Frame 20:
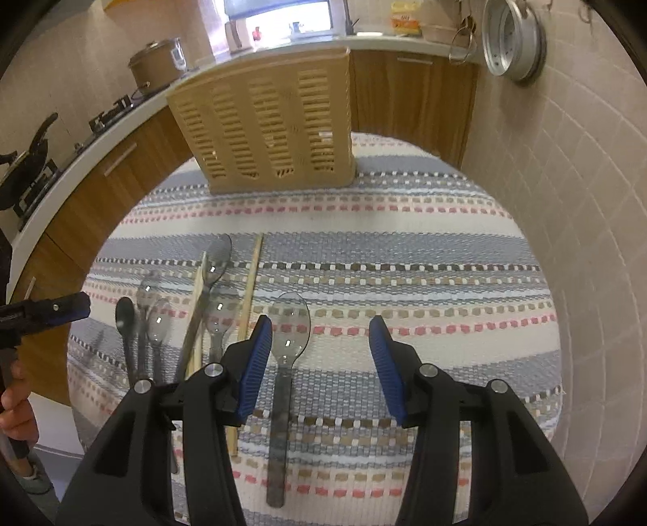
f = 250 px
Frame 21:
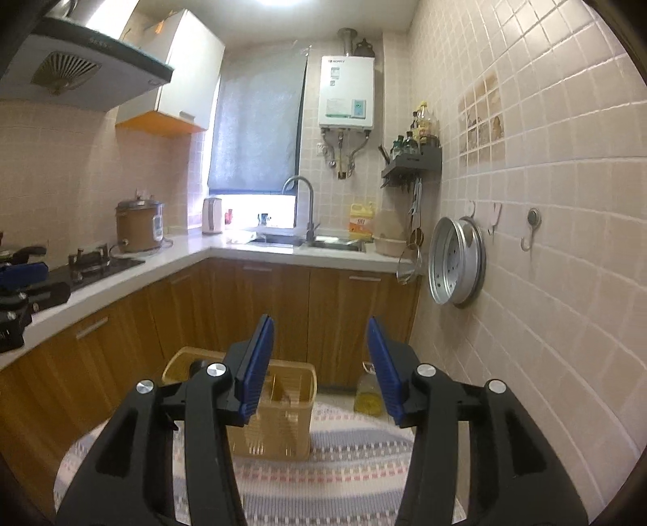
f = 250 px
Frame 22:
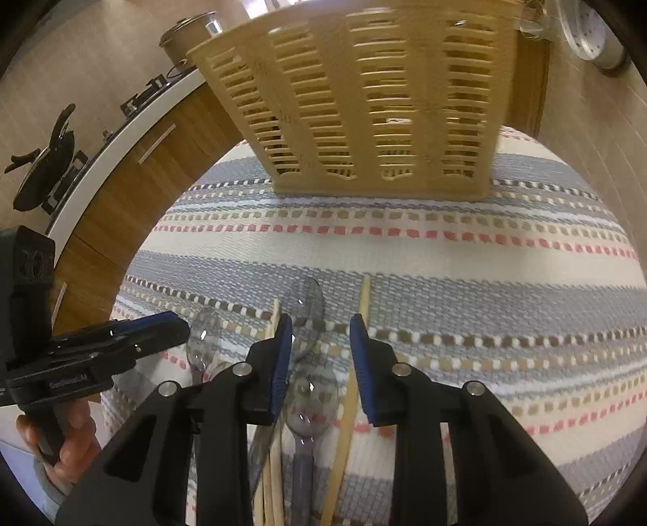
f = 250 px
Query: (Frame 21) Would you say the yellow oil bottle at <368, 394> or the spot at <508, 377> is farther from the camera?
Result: yellow oil bottle at <368, 394>
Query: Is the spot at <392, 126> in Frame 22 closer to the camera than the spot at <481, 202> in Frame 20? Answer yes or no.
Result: yes
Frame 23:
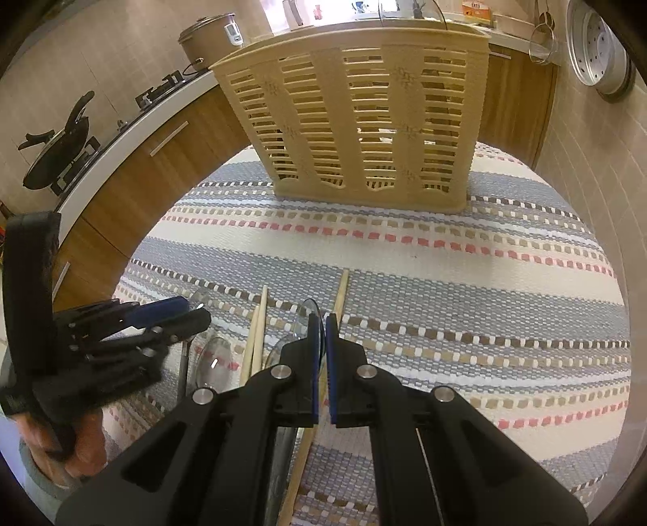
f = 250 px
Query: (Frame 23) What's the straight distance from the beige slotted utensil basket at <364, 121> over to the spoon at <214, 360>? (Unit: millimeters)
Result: 203
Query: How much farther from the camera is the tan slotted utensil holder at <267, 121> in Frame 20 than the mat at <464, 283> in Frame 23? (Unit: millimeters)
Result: 46
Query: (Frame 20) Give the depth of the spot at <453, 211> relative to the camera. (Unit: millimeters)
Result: 232
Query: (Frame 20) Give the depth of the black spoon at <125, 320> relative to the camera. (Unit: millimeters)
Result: 188
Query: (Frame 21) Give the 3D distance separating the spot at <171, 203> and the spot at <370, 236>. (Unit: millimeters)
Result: 1371
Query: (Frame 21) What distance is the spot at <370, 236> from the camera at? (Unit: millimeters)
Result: 1528
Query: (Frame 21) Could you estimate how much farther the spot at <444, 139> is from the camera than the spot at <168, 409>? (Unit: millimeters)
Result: 748
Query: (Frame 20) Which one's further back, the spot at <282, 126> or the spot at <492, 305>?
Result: spot at <282, 126>
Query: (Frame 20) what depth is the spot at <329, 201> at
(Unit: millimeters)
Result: 256
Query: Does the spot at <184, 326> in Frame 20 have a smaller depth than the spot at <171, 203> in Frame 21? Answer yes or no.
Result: yes
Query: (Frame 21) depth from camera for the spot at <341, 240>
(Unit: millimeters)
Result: 1482
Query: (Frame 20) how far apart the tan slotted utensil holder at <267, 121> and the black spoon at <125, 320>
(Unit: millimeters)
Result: 239
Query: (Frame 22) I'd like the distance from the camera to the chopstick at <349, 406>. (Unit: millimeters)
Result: 123
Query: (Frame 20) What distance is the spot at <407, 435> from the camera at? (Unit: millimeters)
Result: 134
